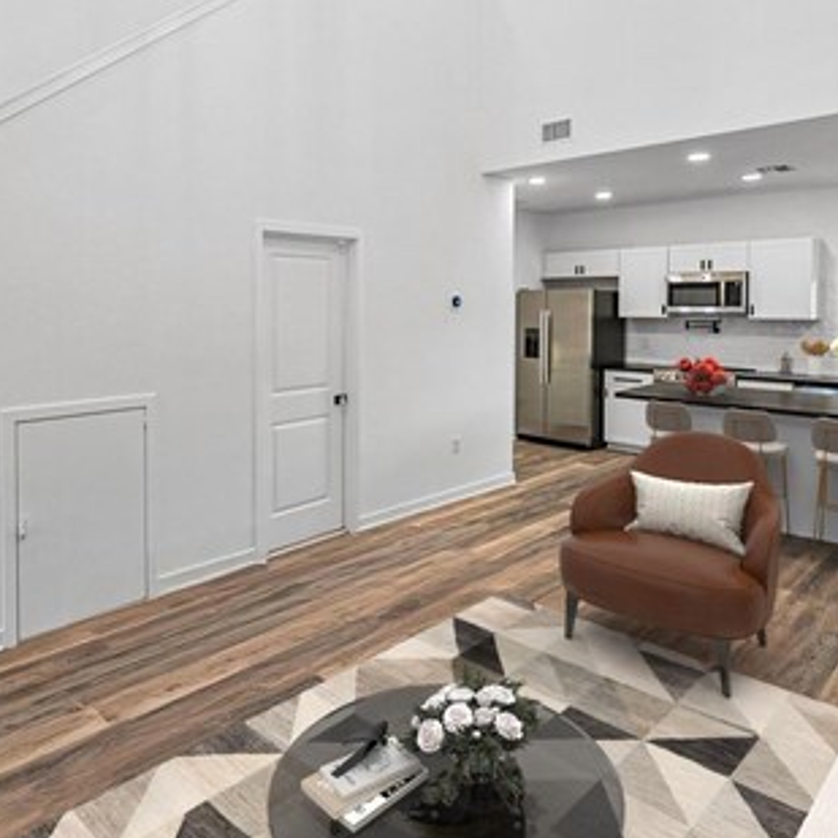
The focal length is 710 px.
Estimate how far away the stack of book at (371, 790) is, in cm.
186.0
